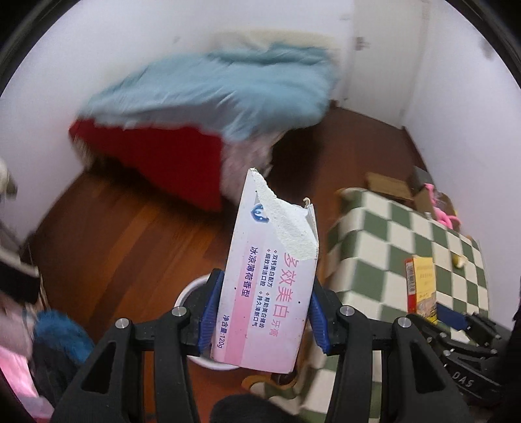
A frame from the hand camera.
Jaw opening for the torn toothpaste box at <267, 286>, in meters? 0.044 m.
